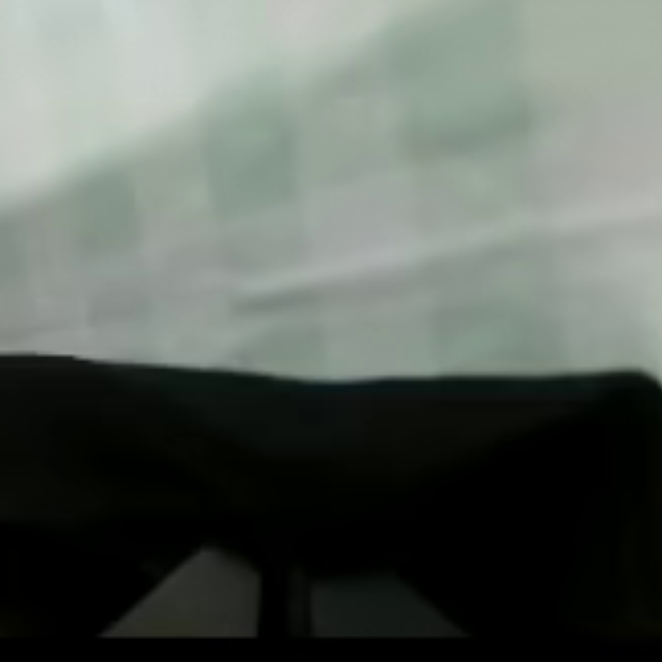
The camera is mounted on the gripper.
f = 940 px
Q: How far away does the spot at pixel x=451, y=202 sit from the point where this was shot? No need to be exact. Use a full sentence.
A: Along the camera's viewing axis, the spot at pixel x=451, y=202 is 252 mm out.
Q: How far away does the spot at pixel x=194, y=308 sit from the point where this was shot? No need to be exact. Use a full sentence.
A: Along the camera's viewing axis, the spot at pixel x=194, y=308 is 325 mm out.
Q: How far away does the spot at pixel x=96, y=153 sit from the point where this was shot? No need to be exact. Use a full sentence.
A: Along the camera's viewing axis, the spot at pixel x=96, y=153 is 346 mm out.
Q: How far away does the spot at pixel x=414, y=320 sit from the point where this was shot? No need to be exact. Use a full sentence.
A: Along the camera's viewing axis, the spot at pixel x=414, y=320 is 266 mm out.
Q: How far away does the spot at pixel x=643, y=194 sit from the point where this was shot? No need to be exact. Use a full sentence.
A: Along the camera's viewing axis, the spot at pixel x=643, y=194 is 220 mm out.
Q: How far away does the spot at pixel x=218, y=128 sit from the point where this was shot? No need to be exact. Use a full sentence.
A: Along the camera's viewing axis, the spot at pixel x=218, y=128 is 303 mm out.
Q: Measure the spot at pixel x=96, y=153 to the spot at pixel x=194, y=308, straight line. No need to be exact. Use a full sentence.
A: As the crow flies, the spot at pixel x=96, y=153 to the spot at pixel x=194, y=308 is 74 mm.
